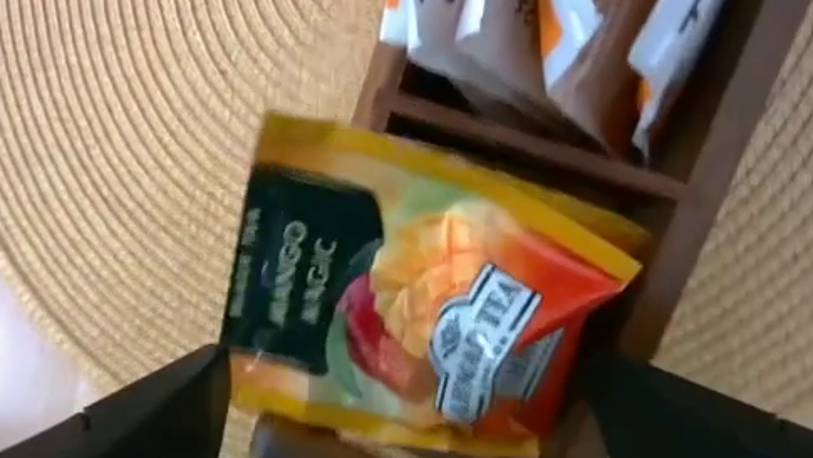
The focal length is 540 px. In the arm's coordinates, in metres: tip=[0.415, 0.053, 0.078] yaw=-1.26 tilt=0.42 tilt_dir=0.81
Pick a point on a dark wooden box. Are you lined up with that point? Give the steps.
Dark wooden box: at (698, 171)
Spot straight below the gripper: (416, 372)
Error right in the image ≈ 0.053 m
Error up in the image ≈ 0.039 m
Image right, in the arm's axes = (cos(yaw), sin(yaw)) = (cos(-1.26), sin(-1.26)) = (0.306, -0.952)
Image up, in the arm's axes = (-sin(yaw), cos(yaw)) = (0.952, 0.306)
Move = error right · image right + error up · image up = 0.053 · (0.306, -0.952) + 0.039 · (0.952, 0.306) = (0.053, -0.039) m
New position = tip + move = (0.415, 0.053) + (0.053, -0.039) = (0.468, 0.014) m
Length of the move = √(0.053² + (-0.039)²) = 0.066 m
Lined up (within 0.02 m)? 0.066 ≥ 0.02, so no
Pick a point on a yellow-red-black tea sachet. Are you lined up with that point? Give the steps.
Yellow-red-black tea sachet: at (413, 307)
Spot straight below the gripper: (416, 372)
Error right in the image ≈ 0.000 m
Error up in the image ≈ 0.013 m
Image right, in the arm's axes = (cos(yaw), sin(yaw)) = (cos(-1.26), sin(-1.26)) = (0.306, -0.952)
Image up, in the arm's axes = (-sin(yaw), cos(yaw)) = (0.952, 0.306)
Move = error right · image right + error up · image up = 0.000 · (0.306, -0.952) + 0.013 · (0.952, 0.306) = (0.012, 0.004) m
New position = tip + move = (0.415, 0.053) + (0.012, 0.004) = (0.427, 0.057) m
Length of the move = √(0.012² + 0.004²) = 0.013 m
Lined up (within 0.02 m)? 0.013 < 0.02, so yes
